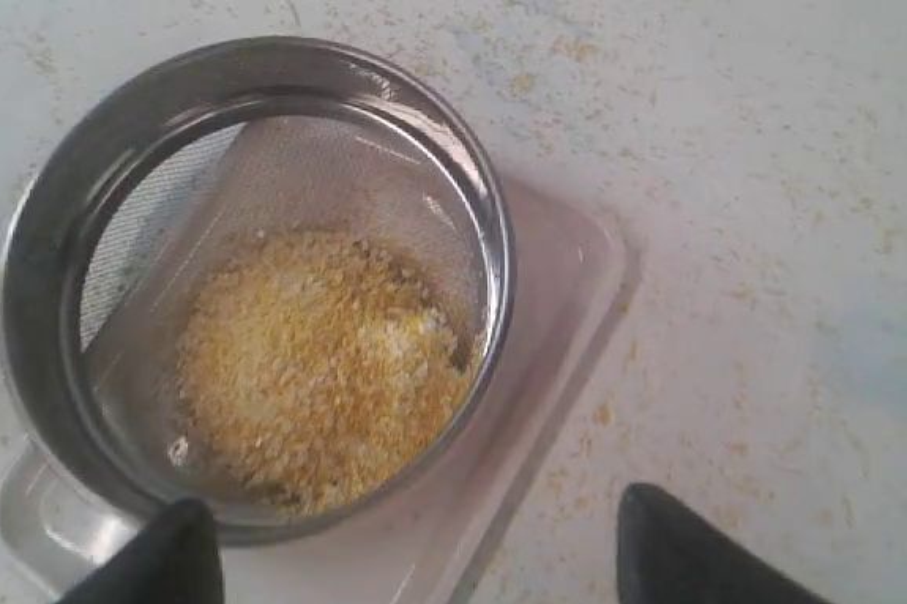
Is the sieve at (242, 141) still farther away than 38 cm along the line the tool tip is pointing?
Nope.
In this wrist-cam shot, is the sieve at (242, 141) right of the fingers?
Nope.
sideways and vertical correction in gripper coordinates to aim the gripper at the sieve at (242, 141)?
Left 7.3 cm, up 3.6 cm.
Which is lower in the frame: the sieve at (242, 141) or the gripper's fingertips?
The gripper's fingertips.
